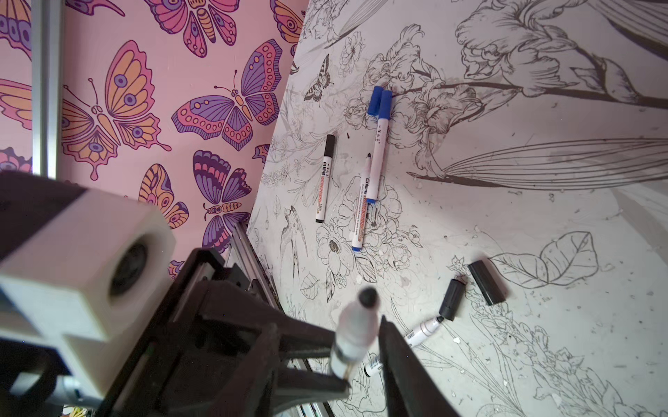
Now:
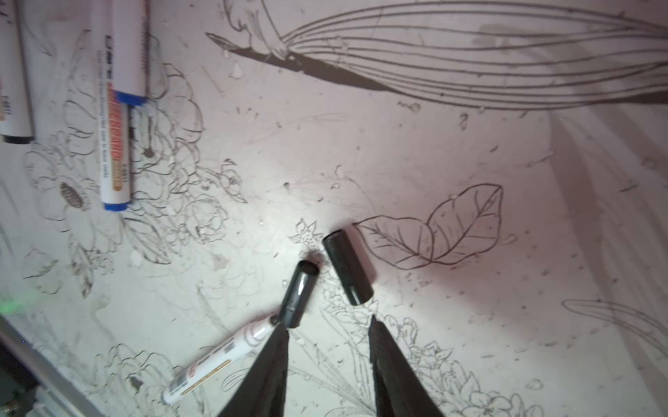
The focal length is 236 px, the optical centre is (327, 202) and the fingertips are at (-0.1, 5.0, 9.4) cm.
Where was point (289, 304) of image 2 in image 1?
[445, 306]
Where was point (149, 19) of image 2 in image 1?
[382, 170]
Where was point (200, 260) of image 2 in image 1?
[393, 280]
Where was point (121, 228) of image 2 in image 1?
[354, 262]
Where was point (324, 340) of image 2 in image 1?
[474, 340]
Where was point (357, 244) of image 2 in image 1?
[492, 271]
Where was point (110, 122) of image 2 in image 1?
[361, 211]
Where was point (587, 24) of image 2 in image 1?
[619, 144]
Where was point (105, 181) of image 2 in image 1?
[355, 236]
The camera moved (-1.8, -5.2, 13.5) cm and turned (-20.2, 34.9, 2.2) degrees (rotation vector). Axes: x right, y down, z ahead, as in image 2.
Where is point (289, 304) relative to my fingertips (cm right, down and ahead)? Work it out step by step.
In image 1: (445, 306)
Lens distortion: small
Corrected for the turn = (445, 306) rotated by (20.2, -34.9, -2.2) degrees = (290, 208)
Parallax in y = 208 - 304 = -96 px
Pixels from centre = 208 - 202 = 6 px
Depth = (focal length * move down - pixels from centre * move ahead) / parallax = (236 * (-5.2) - 6 * 13.5) / (-96) = (-1227.2 - 81) / (-96) = -1308.2 / (-96) = 13.6 cm
Right of the camera ~ -2.2 cm
Down from the camera ~ 5.5 cm
From the fingertips = (right, down, depth) - fingertips = (-2.2, 5.5, 13.6) - (-0.1, 5.0, 9.4) = (-2.1, 0.5, 4.2) cm
Between the fingers? no
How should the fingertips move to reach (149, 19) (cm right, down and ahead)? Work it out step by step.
In image 1: (382, 170)
Lens distortion: small
Corrected for the turn = (382, 170) rotated by (20.2, -34.9, -2.2) degrees = (225, 70)
Parallax in x = 225 - 149 = 76 px
Pixels from centre = 225 - 327 = -102 px
Depth = (focal length * move right - pixels from centre * move ahead) / parallax = (236 * (-1.8) - (-102) * 13.5) / 76 = (-424.8 - (-1377)) / 76 = 952.2 / 76 = 12.5 cm
Right of the camera ~ -9.5 cm
Down from the camera ~ -9.1 cm
From the fingertips = (right, down, depth) - fingertips = (-9.5, -9.1, 12.5) - (-0.1, 5.0, 9.4) = (-9.4, -14.1, 3.1) cm
Between the fingers? no
